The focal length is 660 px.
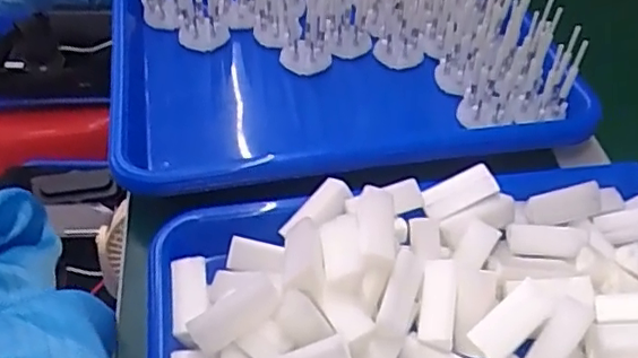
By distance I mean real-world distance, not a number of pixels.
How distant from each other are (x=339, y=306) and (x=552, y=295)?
0.352ft

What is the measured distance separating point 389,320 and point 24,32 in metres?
0.902

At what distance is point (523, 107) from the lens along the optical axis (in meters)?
0.451

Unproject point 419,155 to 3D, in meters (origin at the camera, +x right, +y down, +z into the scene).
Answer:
(0.063, -0.015, 0.416)

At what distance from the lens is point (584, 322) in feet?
1.059

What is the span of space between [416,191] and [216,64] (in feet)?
0.641

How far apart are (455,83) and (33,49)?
2.471 feet

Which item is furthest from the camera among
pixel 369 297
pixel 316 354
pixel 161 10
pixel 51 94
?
pixel 51 94

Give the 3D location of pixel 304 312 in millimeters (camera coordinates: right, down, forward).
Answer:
(-6, 63, 315)

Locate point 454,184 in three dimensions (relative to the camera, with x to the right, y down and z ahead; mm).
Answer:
(79, 3, 384)

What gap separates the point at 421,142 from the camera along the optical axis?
0.424 meters

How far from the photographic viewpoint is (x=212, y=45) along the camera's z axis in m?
0.499

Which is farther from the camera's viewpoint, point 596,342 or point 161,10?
point 161,10

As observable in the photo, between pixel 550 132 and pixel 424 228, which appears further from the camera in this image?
pixel 550 132

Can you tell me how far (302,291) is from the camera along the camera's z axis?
315mm

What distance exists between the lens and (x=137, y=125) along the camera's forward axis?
439mm

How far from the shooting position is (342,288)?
0.330 m

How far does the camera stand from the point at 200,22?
0.505 meters

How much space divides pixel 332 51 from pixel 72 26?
65.4 cm

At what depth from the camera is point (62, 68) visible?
967 millimetres

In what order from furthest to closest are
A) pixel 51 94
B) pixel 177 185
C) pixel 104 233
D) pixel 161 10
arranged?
pixel 51 94 → pixel 104 233 → pixel 161 10 → pixel 177 185

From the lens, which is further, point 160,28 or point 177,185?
point 160,28
